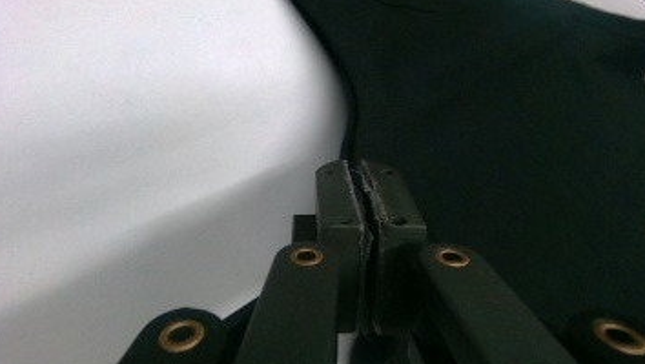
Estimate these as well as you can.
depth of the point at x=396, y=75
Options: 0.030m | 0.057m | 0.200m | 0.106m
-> 0.200m
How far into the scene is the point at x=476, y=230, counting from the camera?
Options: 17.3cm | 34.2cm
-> 17.3cm
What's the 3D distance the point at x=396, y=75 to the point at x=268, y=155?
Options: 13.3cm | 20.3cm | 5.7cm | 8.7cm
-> 8.7cm
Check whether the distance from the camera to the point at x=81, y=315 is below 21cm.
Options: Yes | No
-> Yes
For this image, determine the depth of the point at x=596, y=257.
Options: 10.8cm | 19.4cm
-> 19.4cm
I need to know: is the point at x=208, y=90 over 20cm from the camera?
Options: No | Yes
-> No
